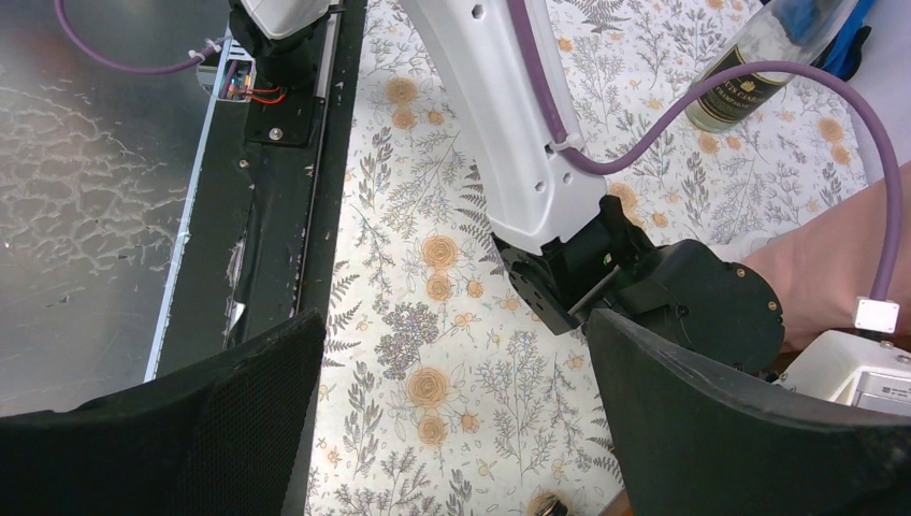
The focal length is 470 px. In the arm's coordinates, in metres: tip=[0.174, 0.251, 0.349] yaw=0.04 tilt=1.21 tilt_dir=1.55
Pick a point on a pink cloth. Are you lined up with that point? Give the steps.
Pink cloth: at (818, 262)
Where the gripper would land if it went straight down: (414, 390)
Error right in the picture ≈ 0.322 m
Error up in the picture ≈ 0.090 m
Picture right, in the arm's axes = (cos(yaw), sin(yaw)) = (cos(0.04), sin(0.04)) = (0.999, 0.040)
Picture up, in the arm's axes = (-sin(yaw), cos(yaw)) = (-0.040, 0.999)
Move = error right · picture right + error up · picture up = 0.322 · (0.999, 0.040) + 0.090 · (-0.040, 0.999) = (0.318, 0.103) m
Goal = tip + move = (0.174, 0.251) + (0.318, 0.103) = (0.492, 0.354) m
Length of the move = √(0.318² + 0.103²) = 0.334 m
Lined up (within 0.02 m)? 0.334 ≥ 0.02, so no
